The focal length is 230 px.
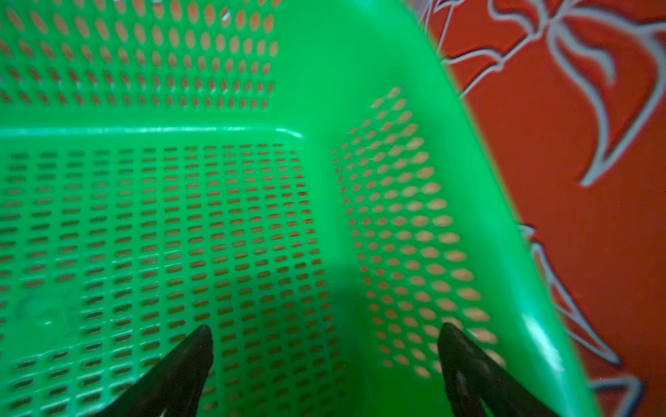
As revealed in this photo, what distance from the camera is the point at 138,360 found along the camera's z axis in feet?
0.439

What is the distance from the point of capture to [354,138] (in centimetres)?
18.2

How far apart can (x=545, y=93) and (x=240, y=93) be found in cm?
27.2

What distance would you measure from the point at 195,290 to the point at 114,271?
4.8 centimetres

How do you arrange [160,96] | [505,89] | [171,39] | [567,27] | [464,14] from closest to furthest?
1. [171,39]
2. [160,96]
3. [567,27]
4. [505,89]
5. [464,14]

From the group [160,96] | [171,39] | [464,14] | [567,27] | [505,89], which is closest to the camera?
[171,39]

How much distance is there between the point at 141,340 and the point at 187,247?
0.054 m

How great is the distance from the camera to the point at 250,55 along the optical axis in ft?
0.537

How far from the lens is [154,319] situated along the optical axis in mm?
142

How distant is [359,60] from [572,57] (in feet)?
0.639

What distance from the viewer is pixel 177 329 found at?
0.144 meters

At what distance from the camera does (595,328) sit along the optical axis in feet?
0.645

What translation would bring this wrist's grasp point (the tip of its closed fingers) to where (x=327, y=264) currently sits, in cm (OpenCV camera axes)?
(0.1, -0.5, 9.2)

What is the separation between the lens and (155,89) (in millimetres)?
165

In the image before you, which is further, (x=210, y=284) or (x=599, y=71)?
(x=599, y=71)

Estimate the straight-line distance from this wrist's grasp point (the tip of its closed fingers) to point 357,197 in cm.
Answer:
10.9

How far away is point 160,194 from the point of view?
0.544 feet

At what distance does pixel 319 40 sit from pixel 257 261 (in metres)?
0.148

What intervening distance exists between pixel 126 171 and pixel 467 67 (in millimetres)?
361

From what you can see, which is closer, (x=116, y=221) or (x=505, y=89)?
(x=116, y=221)

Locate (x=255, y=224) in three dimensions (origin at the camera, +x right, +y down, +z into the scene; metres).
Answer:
(-0.054, 0.015, 0.180)

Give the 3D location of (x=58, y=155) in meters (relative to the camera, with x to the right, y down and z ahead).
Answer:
(-0.179, -0.030, 0.155)

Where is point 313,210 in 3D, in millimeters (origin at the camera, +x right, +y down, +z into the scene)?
(-10, 6, 196)

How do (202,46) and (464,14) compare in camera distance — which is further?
(464,14)

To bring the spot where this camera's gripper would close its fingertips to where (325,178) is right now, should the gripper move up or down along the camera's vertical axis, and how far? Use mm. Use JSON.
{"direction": "up", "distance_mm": 71}

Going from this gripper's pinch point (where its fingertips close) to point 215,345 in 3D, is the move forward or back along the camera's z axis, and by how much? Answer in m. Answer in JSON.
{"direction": "forward", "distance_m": 0.053}

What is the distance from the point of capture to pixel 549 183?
0.711ft
